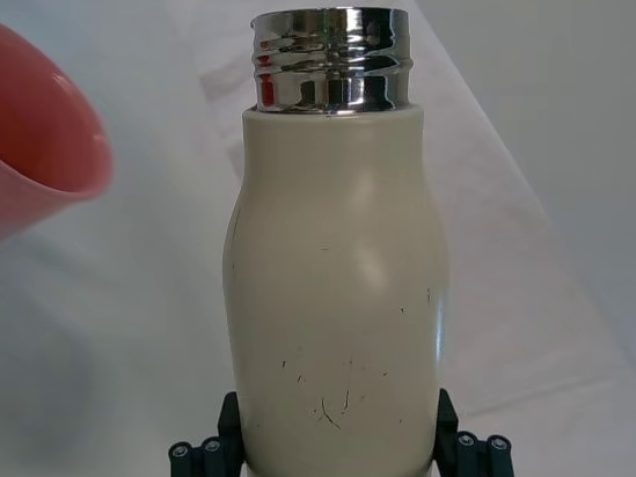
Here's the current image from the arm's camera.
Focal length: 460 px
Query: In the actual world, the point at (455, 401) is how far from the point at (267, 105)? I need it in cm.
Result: 46.6 cm.
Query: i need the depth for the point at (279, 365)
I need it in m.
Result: 0.126 m.
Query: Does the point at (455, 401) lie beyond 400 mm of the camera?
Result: Yes.
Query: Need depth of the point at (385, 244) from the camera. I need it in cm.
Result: 11.6 cm.
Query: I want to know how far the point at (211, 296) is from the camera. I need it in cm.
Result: 37.4 cm.
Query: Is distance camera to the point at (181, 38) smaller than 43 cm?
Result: No.
